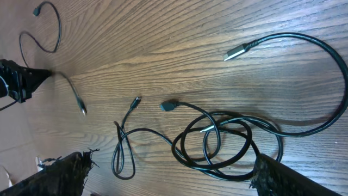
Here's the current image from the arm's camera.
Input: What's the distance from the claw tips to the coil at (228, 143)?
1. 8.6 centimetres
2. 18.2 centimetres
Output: 2.
